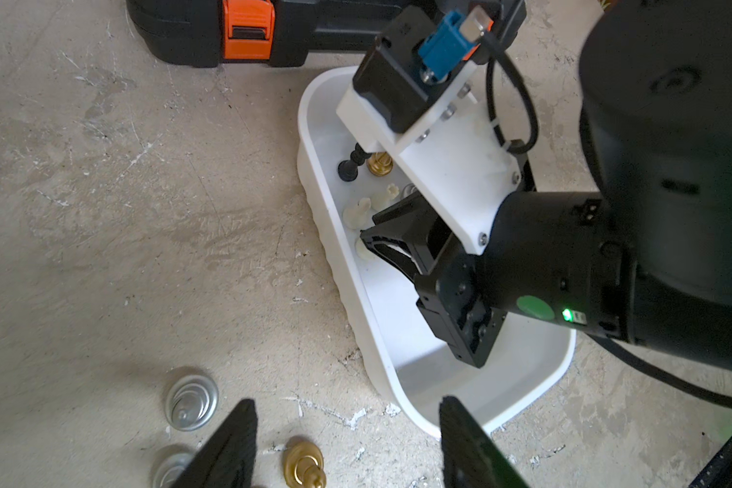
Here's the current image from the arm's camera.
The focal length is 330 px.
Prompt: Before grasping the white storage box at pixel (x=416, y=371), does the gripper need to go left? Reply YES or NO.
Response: NO

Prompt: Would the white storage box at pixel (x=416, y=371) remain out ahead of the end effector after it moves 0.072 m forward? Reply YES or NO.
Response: YES

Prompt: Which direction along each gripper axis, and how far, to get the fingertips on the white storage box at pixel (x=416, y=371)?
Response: 0.049 m right; 0.119 m down; 0.119 m forward

